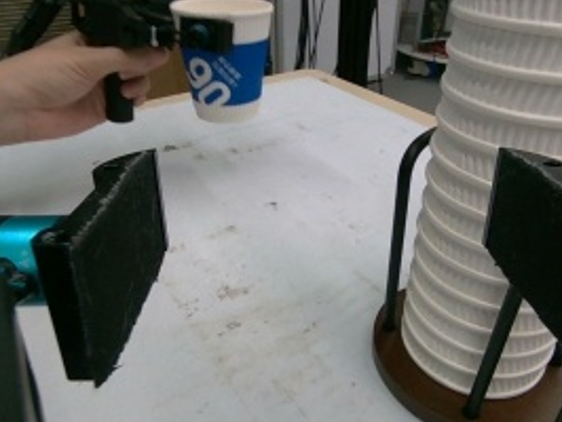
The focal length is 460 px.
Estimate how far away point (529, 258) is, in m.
0.100
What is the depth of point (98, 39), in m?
0.345
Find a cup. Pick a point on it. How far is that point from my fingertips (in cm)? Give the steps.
Where the fingertips would meet: pixel (325, 237), depth: about 11.2 cm
Cup: pixel (222, 22), depth: about 33.8 cm
Ahead = object depth - fingertip depth = 33.8 - 11.2 = 22.6 cm
Right of the fingertips: about -5.7 cm
Down from the fingertips: about -14.2 cm
Total distance = sqrt(ahead^2 + right^2 + down^2) = sqrt(22.6^2 + (-5.7)^2 + (-14.2)^2) = 27.3 cm
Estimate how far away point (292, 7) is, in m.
1.893
